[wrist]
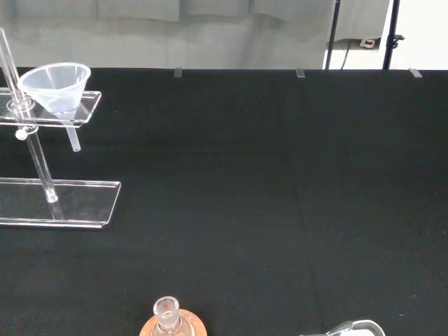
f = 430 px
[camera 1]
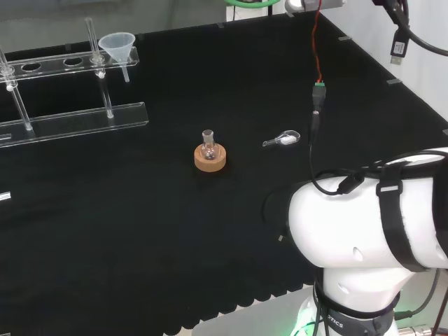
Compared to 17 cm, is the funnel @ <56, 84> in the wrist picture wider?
Nope.
